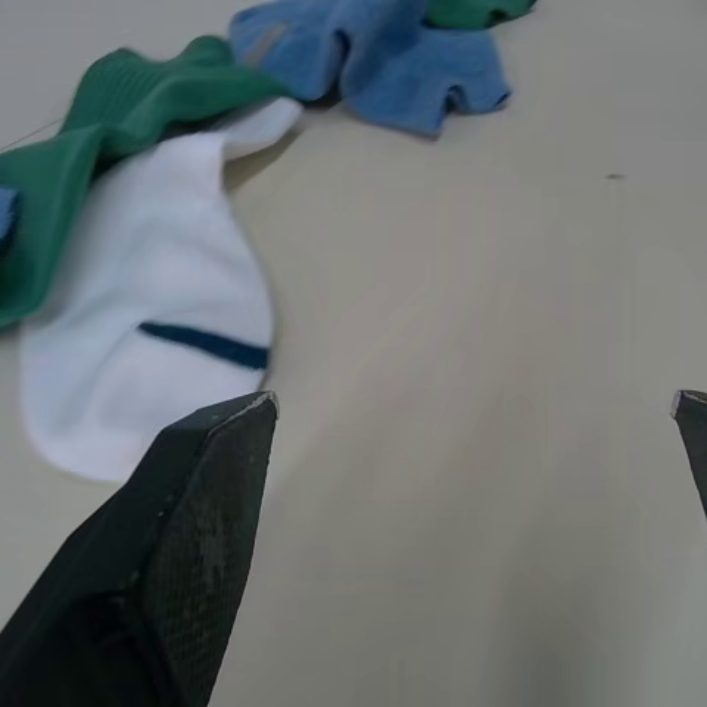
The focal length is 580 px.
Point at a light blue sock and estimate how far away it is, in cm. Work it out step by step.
Location: (405, 72)
Endpoints: (259, 67), (501, 67)
Span in the image = 501 − 259 = 242 px
Real span ≈ 11.9 cm
Depth = focal length × real span ÷ span in the image = 580 × 11.9 ÷ 242 = 28.5 cm
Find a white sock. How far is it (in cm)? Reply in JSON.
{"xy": [150, 330], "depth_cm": 18.3}
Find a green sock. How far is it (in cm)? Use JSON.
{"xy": [131, 96], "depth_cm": 26.6}
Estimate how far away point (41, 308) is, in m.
0.20
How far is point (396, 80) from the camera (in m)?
0.28
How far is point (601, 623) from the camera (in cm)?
13.4
